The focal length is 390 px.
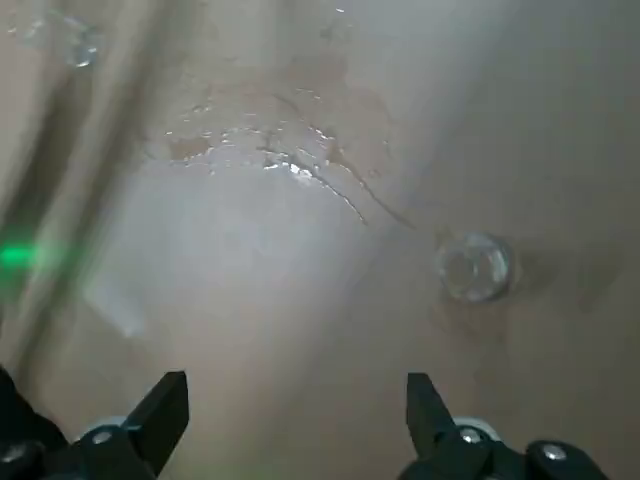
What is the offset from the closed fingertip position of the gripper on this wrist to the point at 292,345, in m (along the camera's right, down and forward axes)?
(-0.037, 0.108, 0.451)

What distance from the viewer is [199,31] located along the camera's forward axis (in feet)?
2.302

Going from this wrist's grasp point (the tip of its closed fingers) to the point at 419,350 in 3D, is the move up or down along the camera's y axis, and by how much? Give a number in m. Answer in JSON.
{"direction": "down", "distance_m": 0.092}

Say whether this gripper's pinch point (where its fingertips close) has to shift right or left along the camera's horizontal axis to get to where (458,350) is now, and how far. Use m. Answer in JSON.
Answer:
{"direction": "right", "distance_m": 0.186}

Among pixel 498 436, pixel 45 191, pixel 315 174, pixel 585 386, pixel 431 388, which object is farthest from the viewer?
pixel 45 191

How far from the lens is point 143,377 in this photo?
29.43 inches

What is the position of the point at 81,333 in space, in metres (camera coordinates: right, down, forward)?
(-0.519, 0.199, 0.831)

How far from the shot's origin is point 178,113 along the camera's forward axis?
720mm

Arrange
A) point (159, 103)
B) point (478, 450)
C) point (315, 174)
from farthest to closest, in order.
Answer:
1. point (159, 103)
2. point (315, 174)
3. point (478, 450)

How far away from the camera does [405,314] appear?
530 millimetres

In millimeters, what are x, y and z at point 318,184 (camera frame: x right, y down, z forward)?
(-4, -87, 591)

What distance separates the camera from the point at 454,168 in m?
0.505

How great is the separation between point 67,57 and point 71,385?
735 mm

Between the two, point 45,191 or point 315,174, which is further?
point 45,191

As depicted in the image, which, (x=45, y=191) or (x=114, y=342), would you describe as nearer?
(x=114, y=342)

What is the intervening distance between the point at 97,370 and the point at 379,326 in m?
0.629

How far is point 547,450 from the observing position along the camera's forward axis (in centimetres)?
9.3

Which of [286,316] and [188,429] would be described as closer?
[286,316]

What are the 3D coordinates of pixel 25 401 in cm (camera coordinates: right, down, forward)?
(-70.2, 38.0, 91.3)

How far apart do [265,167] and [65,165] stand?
54.2 centimetres

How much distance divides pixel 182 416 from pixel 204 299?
0.566 meters

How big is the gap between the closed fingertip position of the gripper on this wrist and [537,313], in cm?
40.8

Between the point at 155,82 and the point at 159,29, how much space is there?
0.103 m

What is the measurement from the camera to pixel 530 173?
467 mm

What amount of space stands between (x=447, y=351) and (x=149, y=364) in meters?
0.556

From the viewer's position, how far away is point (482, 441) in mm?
94

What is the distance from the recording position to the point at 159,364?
72.8 cm
